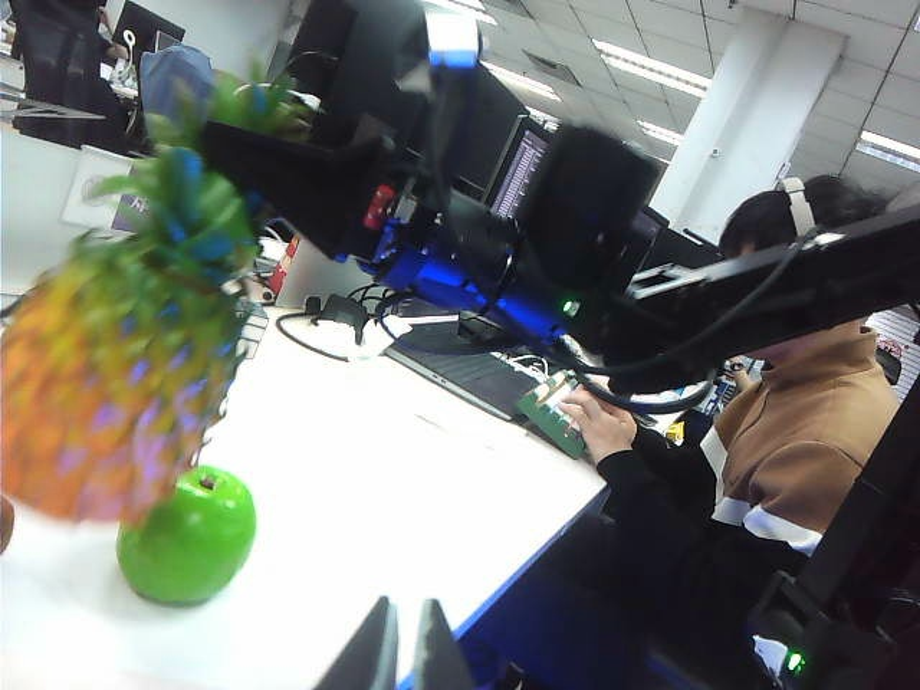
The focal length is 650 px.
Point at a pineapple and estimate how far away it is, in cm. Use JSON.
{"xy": [120, 360], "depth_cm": 26.7}
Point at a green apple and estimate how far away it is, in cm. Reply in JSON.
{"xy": [187, 549], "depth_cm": 38.2}
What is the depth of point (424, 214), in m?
0.302
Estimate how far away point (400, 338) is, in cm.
111.4
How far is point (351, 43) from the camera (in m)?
1.130
